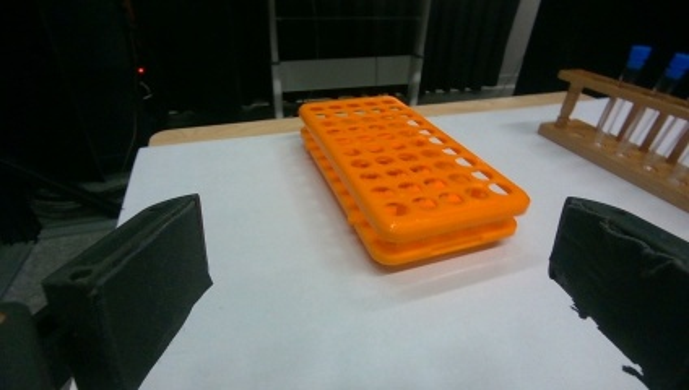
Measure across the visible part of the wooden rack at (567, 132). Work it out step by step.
Actual size ≈ 9.3 cm
Edges: (612, 172), (643, 88)
Size in pixels = √((643 - 612)² + (172 - 88)²) = 90 px
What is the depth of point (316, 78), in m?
1.787
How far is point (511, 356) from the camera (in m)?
0.208
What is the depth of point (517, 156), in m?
0.426
